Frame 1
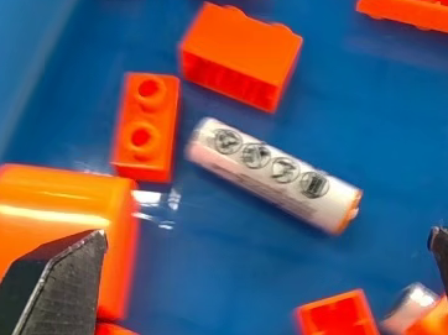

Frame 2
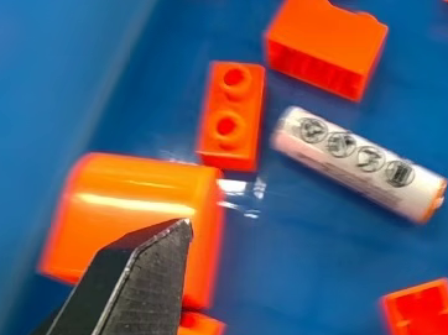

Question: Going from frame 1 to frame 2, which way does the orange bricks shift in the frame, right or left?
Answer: Right.

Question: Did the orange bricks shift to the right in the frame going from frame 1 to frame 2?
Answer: Yes.

